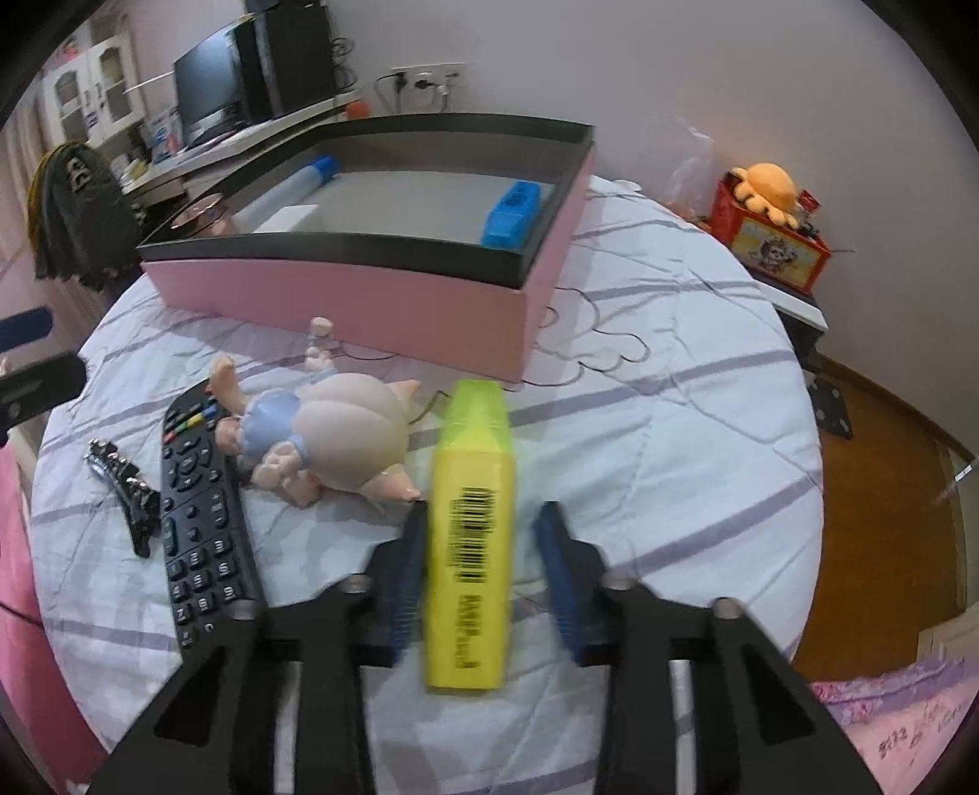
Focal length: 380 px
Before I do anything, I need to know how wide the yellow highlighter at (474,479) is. 2.4 cm.
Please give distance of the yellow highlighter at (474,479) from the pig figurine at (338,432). 4.3 cm.
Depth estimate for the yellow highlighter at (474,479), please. 11.0 cm.
